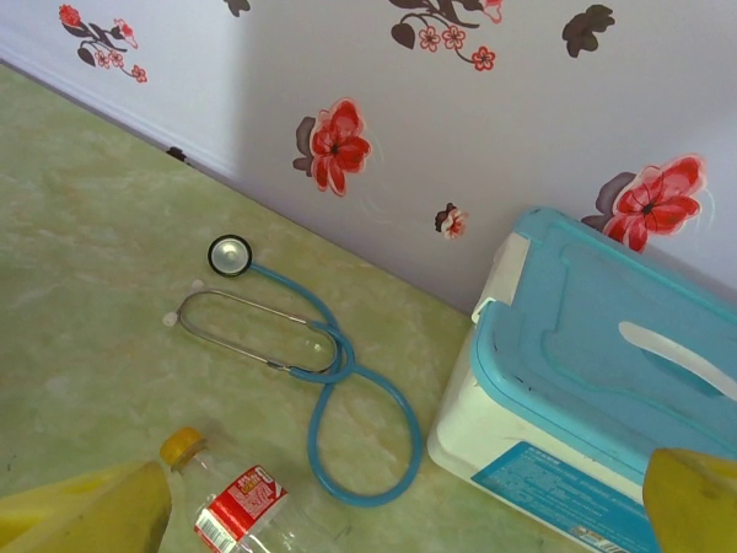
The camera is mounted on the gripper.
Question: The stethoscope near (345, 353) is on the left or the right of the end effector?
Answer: Should be left.

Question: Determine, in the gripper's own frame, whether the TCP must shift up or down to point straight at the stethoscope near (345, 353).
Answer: In the tool frame, pointing straight at the stethoscope near (345, 353) requires the gripper to move down.

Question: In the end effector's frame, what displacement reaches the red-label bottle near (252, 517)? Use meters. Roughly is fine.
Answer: Approximately 0.10 m left, 0.20 m down and 0.16 m forward.

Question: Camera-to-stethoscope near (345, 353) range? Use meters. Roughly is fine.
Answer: That's 0.50 m.

